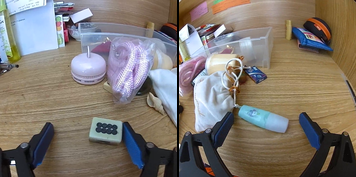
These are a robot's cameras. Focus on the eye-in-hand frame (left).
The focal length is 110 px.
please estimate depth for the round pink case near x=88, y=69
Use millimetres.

Approximately 159 mm.

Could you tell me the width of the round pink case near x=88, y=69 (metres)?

I'd say 0.062 m.

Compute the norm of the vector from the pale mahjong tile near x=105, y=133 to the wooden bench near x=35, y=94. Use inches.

Estimated: 5.0 in.

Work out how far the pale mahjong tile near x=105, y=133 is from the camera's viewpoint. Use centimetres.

The camera is 10.2 cm from the pale mahjong tile near x=105, y=133.

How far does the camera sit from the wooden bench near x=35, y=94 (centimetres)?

Its depth is about 16.3 cm.

